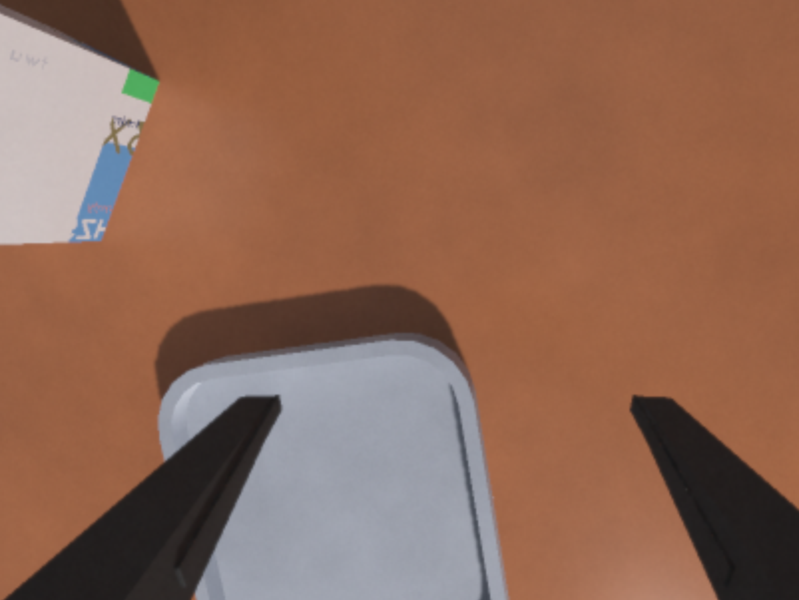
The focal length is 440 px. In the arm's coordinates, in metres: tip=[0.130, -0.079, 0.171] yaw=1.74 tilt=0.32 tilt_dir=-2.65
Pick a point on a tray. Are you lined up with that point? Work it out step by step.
Tray: pixel (351, 505)
Going straight down, the gripper lands at: (476, 326)
Error right in the image ≈ -0.052 m
Error up in the image ≈ -0.077 m
Image right, in the arm's axes = (cos(yaw), sin(yaw)) = (cos(1.74), sin(1.74)) = (-0.168, 0.986)
Image up, in the arm's axes = (-sin(yaw), cos(yaw)) = (-0.986, -0.168)
Move = error right × image right + error up × image up = -0.052 × (-0.168, 0.986) + (-0.077) × (-0.986, -0.168) = (0.085, -0.038) m
Target = tip + move = (0.130, -0.079) + (0.085, -0.038) = (0.215, -0.117) m
Distance to move = √(0.085² + (-0.038)²) = 0.093 m
Lined up (within 0.02 m)? 0.093 ≥ 0.02, so no
